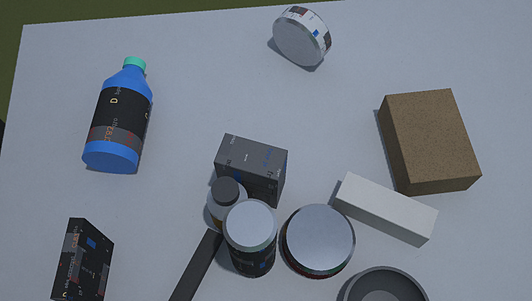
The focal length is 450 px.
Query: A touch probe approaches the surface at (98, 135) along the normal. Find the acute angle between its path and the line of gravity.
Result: 16 degrees
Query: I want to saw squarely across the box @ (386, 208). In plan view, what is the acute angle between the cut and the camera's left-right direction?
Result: 64 degrees
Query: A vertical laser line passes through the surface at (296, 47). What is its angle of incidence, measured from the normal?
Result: 90 degrees
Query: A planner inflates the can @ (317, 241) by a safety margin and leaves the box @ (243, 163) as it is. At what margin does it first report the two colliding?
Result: 2.4 centimetres
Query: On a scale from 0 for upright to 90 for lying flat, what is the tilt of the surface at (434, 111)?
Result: 90 degrees
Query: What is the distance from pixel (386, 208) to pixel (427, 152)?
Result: 8.9 centimetres
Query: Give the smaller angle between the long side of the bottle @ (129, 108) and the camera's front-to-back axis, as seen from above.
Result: 5 degrees
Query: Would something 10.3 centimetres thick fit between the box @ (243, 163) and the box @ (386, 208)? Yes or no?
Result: no
